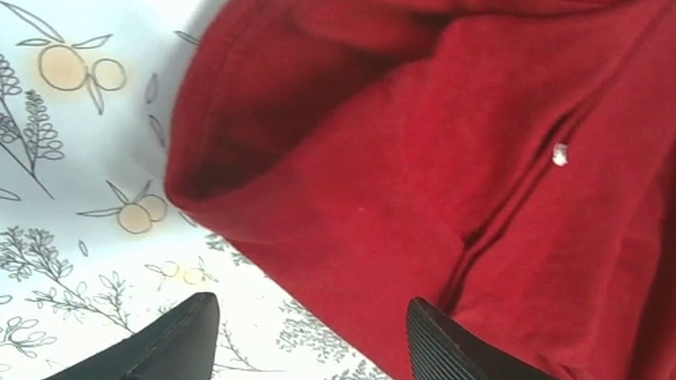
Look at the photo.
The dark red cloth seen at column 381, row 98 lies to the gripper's right.
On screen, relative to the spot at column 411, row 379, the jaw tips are higher.
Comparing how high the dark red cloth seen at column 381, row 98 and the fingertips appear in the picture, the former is higher.
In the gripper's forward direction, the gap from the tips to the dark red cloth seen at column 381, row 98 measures 0.042 m.
